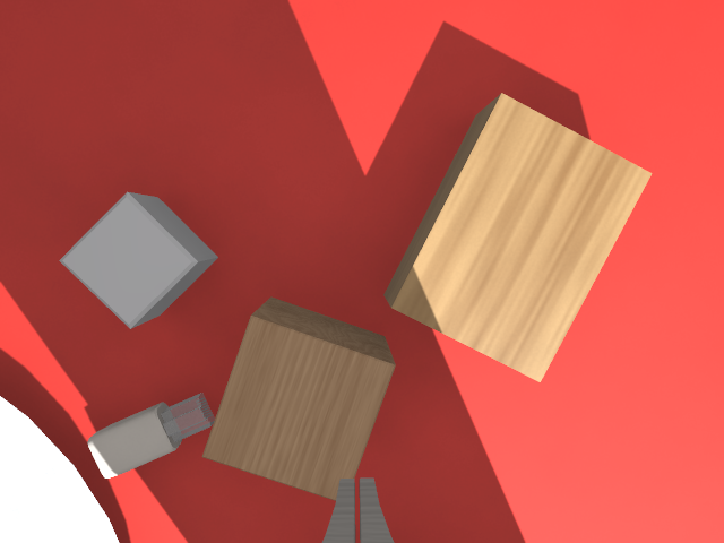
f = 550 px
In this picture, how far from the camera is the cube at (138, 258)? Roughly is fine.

Looks like 0.17 metres.

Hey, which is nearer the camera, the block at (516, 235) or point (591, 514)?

The block at (516, 235) is nearer the lens.

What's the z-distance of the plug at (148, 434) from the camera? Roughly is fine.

The depth is 0.19 metres.

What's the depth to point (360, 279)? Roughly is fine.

Point (360, 279) sits about 0.21 metres away.

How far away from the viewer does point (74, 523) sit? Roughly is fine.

Approximately 0.19 metres.

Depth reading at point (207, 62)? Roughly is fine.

It's 0.20 metres away.

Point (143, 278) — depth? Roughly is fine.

It's 0.17 metres away.

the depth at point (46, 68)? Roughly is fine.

The depth is 0.20 metres.

